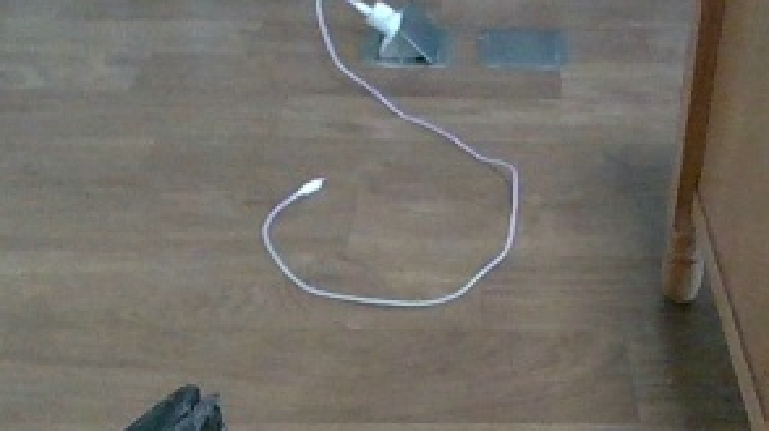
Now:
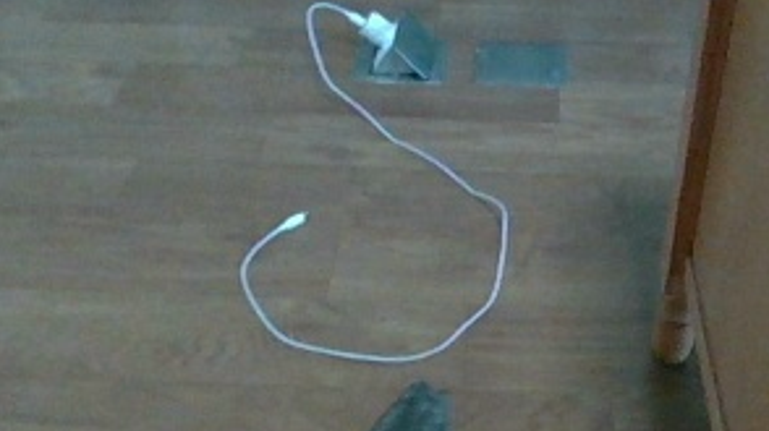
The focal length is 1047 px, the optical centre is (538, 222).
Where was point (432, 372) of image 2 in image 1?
[452, 314]
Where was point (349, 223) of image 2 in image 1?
[364, 188]
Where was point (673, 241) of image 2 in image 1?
[680, 177]
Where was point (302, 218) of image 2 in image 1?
[318, 184]
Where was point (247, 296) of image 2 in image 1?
[269, 252]
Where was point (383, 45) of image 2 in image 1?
[389, 33]
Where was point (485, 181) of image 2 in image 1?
[493, 150]
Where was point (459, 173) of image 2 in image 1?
[468, 144]
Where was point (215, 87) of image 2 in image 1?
[229, 73]
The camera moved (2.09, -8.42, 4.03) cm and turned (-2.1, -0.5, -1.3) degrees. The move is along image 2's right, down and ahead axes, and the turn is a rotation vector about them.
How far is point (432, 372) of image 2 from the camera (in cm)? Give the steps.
In image 1: (452, 314)
Lens distortion: small
With the camera's turn undone = (452, 314) rotated by (2.1, 0.5, 1.3) degrees = (460, 274)
Shift in y = 274 − 372 = -98 px
Pixels from centre = 274 − 222 = 52 px
Depth = (focal length × move down − pixels from centre × move ahead) ÷ shift = (1047 × (-8.42) − 52 × 4.03) ÷ (-98) = (-8815.74 − 209.56) ÷ (-98) = -9025.3 ÷ (-98) = 92.1 cm
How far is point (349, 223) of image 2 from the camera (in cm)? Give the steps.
In image 1: (364, 188)
Lens distortion: small
With the camera's turn undone = (364, 188) rotated by (2.1, 0.5, 1.3) degrees = (374, 146)
Shift in y = 146 − 223 = -77 px
Pixels from centre = 146 − 222 = -76 px
Depth = (focal length × move down − pixels from centre × move ahead) ÷ shift = (1047 × (-8.42) − (-76) × 4.03) ÷ (-77) = (-8815.74 − (-306.28)) ÷ (-77) = -8509.46 ÷ (-77) = 110.5 cm
